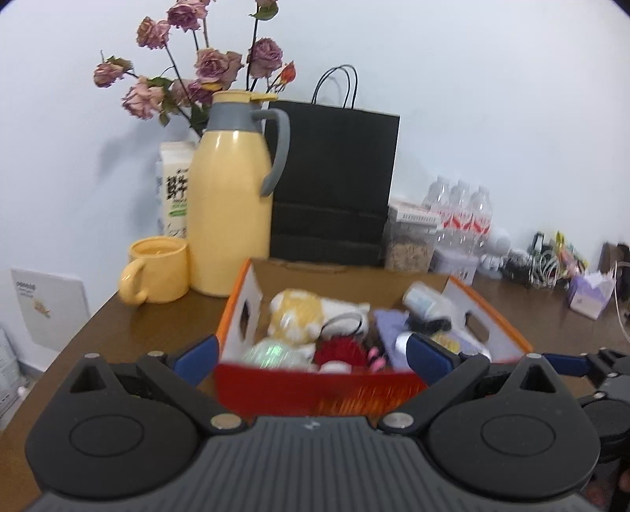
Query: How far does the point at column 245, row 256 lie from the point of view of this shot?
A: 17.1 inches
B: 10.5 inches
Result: A
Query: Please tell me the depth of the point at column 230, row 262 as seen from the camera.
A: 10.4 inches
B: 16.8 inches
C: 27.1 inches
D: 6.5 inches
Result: B
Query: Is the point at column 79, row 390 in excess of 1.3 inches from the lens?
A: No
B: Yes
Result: B
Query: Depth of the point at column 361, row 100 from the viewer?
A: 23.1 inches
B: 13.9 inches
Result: A
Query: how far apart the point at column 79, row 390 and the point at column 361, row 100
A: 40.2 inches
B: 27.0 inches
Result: B
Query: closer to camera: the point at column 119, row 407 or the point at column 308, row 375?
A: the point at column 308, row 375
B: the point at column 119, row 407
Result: B
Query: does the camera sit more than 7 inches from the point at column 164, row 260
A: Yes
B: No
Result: A
